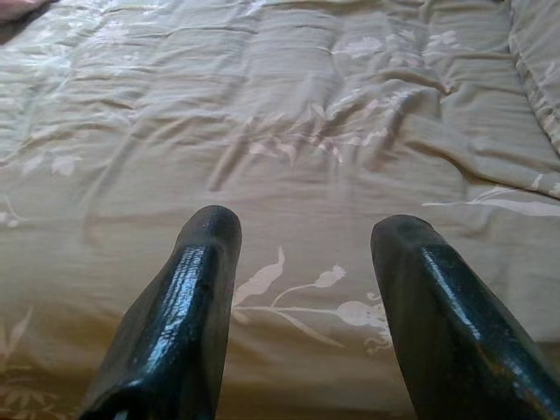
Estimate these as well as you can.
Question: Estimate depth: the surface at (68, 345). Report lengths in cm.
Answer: I'd say 33.0 cm.

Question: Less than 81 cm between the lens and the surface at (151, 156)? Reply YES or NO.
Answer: YES

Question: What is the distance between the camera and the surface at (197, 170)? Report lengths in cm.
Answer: Its depth is about 41.7 cm.

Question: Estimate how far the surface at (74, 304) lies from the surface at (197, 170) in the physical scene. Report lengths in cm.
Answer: Roughly 18.7 cm.

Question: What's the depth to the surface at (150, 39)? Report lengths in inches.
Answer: It's 23.6 in away.

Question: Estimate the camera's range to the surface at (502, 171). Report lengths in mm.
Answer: Roughly 387 mm.

